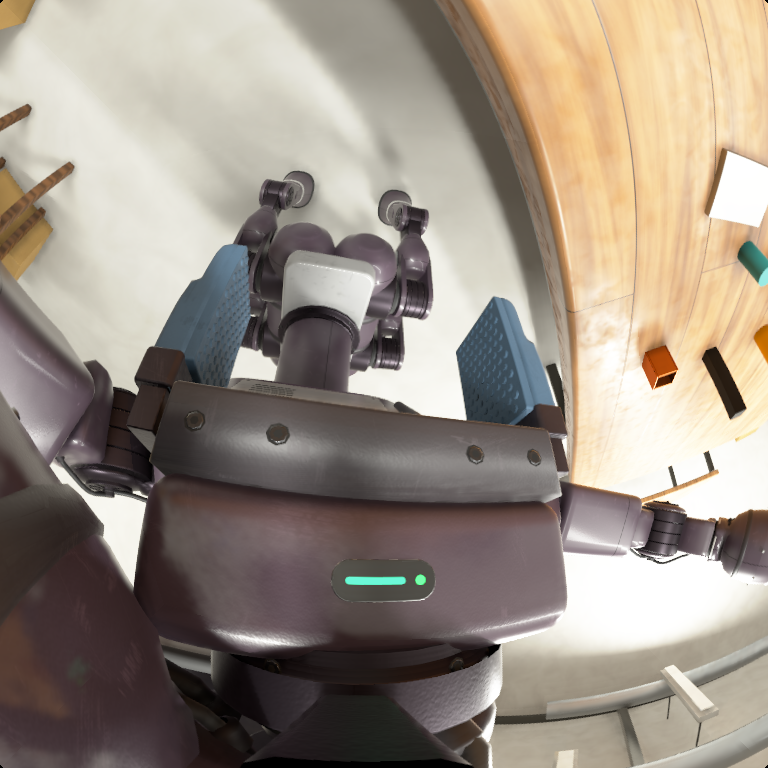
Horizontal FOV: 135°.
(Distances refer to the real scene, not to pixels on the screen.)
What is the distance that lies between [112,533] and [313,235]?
260.9 cm

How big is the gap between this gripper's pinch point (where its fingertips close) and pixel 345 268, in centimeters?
52.0

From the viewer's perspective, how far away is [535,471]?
73 millimetres

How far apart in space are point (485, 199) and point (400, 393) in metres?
1.340

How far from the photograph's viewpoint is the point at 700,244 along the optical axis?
0.896 ft

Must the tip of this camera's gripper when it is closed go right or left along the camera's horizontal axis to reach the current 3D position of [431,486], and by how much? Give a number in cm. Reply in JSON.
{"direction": "right", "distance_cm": 1.7}

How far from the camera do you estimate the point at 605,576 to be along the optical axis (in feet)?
11.921

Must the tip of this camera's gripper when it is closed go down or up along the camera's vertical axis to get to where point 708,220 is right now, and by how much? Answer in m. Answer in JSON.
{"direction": "up", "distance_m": 0.187}

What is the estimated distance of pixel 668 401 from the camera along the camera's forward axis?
2.106 ft

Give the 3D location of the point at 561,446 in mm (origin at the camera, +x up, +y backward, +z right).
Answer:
(-19, -89, 55)

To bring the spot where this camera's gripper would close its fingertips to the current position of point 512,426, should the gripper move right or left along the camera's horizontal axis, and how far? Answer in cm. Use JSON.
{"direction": "right", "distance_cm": 4.0}

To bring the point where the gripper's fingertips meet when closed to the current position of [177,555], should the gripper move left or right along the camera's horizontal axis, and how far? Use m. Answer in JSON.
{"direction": "left", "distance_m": 0.028}

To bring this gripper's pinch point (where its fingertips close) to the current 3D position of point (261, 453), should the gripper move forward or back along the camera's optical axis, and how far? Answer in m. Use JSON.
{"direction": "back", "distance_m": 0.069}

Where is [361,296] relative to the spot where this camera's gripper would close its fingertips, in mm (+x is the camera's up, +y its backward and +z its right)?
(149, -532, -40)

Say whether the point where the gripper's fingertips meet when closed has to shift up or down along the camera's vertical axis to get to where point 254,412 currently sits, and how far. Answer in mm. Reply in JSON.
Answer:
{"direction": "down", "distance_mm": 38}

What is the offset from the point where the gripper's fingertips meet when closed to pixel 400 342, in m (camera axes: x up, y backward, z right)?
(0.088, -0.813, 0.055)

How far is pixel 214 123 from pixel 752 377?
6.262ft

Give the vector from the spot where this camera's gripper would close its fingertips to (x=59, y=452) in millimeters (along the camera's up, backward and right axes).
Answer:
(-94, -56, -283)

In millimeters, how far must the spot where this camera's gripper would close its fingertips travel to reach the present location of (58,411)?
249

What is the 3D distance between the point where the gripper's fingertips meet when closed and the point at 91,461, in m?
0.306
